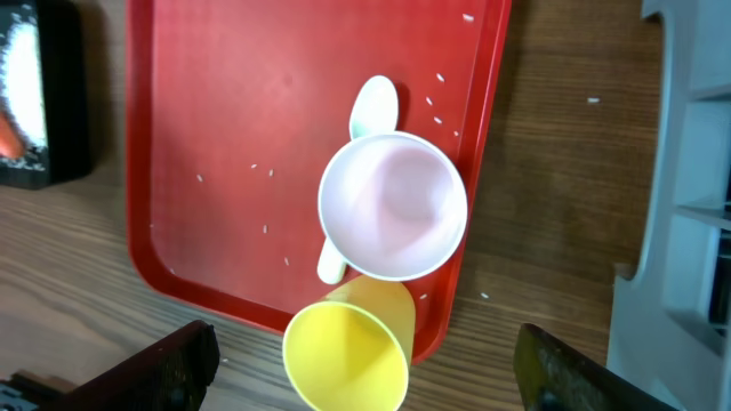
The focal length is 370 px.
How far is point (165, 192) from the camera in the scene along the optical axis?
0.34 metres

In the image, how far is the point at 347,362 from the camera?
259 millimetres

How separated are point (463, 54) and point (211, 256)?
10.41 inches

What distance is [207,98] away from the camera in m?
0.31

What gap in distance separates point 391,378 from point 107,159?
1.098ft

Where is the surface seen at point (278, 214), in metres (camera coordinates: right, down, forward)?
(-0.068, 0.008, 0.304)

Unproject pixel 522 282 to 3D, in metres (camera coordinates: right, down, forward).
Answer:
(0.111, 0.054, 0.254)

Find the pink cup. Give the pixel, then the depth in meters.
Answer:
(394, 206), 0.269 meters

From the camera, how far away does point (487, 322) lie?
0.875 ft

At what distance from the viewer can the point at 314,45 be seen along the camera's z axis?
0.27 meters

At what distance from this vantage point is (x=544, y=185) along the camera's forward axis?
24.1 cm

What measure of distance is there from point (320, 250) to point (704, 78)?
24.5cm

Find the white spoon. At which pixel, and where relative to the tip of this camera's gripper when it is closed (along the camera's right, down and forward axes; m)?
(374, 106), offset (0.009, -0.102, 0.159)

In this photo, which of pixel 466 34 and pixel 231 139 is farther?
pixel 231 139

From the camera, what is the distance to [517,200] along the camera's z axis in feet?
0.81

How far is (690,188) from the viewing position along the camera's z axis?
167mm

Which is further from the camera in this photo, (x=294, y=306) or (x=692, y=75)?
(x=294, y=306)

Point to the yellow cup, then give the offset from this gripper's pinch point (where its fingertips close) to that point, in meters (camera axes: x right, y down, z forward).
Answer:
[348,348], offset (-0.009, 0.071, 0.176)

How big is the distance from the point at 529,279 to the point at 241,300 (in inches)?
9.30

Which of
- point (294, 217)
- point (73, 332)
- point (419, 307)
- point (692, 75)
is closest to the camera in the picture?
point (692, 75)

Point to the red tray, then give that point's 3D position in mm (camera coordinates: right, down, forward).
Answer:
(230, 136), at (-109, -57, 307)
